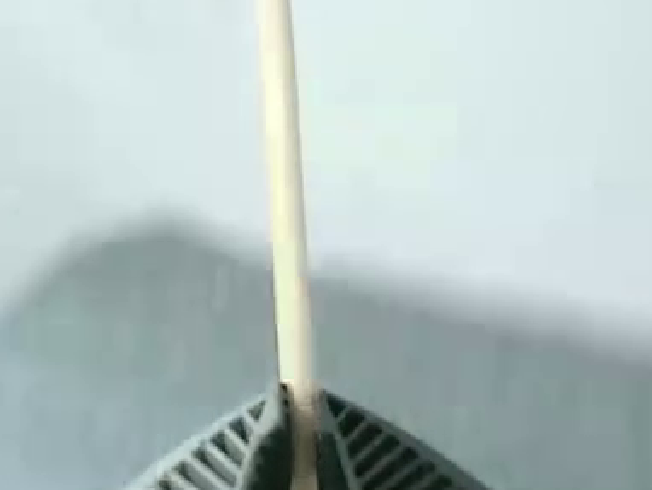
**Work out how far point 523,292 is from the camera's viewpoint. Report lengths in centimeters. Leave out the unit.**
54.8

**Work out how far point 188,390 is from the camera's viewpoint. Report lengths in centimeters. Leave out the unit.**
45.5

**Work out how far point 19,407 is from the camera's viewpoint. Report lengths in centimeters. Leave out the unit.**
43.7

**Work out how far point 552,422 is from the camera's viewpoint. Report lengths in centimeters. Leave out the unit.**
45.6

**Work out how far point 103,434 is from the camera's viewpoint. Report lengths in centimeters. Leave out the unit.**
42.5

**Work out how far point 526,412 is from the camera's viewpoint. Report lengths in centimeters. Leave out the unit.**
46.1

